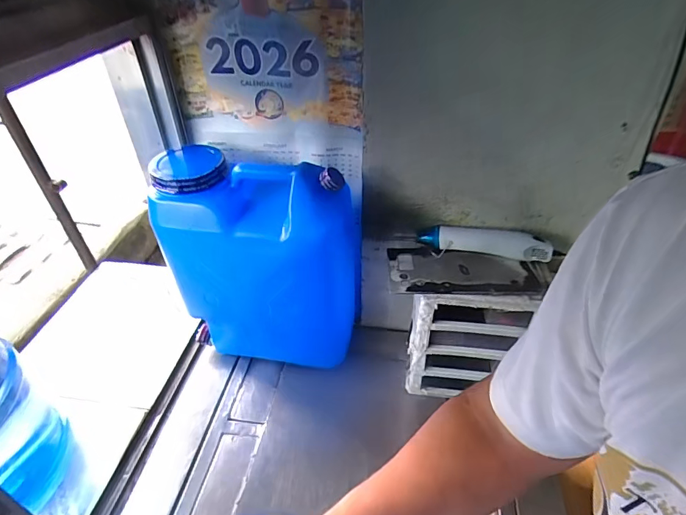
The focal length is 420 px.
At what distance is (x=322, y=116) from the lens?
2.330 ft

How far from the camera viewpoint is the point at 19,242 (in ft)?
6.560

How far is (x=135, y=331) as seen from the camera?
45.69 inches

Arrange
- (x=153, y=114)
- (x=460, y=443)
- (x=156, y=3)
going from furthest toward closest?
(x=153, y=114) → (x=156, y=3) → (x=460, y=443)

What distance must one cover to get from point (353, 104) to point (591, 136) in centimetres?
35.9

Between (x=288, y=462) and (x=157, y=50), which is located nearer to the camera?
(x=157, y=50)

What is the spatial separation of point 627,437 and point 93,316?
1.250 meters

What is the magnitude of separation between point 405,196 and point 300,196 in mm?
194

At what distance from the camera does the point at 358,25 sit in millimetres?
588

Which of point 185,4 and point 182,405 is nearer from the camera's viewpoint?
point 185,4

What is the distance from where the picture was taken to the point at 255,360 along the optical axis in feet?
2.891

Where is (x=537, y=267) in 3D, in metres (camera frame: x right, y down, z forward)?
(0.325, 0.017, 0.707)

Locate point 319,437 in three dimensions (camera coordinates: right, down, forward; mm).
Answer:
(-43, 333, 782)

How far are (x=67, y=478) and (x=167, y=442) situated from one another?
0.527ft

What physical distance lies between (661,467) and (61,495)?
2.789 feet

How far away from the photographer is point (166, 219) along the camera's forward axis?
0.676 metres

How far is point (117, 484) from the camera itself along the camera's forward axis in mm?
725

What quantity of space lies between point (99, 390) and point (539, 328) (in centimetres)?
112.6

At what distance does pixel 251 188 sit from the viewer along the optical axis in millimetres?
665

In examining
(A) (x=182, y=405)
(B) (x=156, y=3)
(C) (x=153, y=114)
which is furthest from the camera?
(A) (x=182, y=405)

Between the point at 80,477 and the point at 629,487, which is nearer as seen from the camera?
the point at 629,487

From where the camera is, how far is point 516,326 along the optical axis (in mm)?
691

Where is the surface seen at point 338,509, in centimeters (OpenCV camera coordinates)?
(-0.5, 25.6, 43.1)
